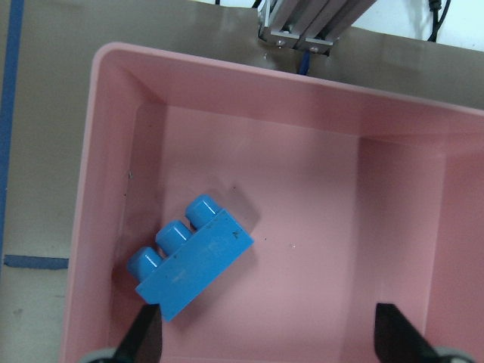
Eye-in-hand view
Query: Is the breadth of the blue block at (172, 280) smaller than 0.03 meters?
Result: no
